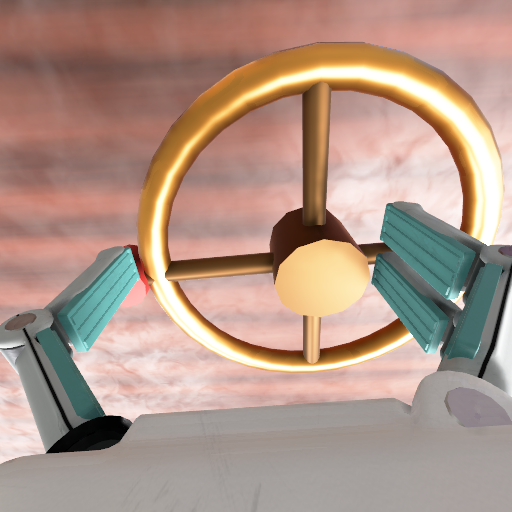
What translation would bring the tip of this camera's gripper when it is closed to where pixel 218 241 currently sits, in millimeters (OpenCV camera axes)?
(-42, -15, 160)

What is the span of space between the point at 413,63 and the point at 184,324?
169mm

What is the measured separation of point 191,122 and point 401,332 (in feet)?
0.576

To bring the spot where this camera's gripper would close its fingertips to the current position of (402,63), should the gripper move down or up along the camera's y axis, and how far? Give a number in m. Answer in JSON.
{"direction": "up", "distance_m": 0.071}

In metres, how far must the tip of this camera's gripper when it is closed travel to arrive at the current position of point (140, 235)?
0.060

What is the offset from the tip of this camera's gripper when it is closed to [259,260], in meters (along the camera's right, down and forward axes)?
(0.002, 0.004, 0.016)

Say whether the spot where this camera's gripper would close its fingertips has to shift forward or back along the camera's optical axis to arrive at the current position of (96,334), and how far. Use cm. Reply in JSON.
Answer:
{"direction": "back", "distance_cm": 3.3}

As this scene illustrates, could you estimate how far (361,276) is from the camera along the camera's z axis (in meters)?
0.131

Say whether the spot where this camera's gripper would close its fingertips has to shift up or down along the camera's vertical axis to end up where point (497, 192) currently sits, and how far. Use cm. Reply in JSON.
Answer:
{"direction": "up", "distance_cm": 2.9}

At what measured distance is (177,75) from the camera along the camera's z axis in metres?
0.213

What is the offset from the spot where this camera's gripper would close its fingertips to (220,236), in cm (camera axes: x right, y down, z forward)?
(-3.9, -2.0, 15.7)

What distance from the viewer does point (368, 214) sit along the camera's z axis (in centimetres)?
27.7

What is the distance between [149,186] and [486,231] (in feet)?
0.555

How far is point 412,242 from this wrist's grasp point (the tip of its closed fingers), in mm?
67

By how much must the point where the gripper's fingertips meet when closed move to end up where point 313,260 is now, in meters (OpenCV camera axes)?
(0.027, 0.003, -0.005)

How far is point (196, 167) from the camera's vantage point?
250mm

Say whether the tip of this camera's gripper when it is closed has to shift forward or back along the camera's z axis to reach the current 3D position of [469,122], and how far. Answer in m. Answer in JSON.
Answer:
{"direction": "back", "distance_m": 0.022}

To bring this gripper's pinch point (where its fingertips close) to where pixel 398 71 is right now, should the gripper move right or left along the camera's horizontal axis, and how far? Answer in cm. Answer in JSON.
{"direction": "right", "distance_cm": 5.4}

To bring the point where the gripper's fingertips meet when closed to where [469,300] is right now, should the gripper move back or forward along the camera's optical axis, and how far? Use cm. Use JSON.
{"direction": "back", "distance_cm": 6.8}

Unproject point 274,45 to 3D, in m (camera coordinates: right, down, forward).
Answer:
(0.014, -0.163, 0.204)
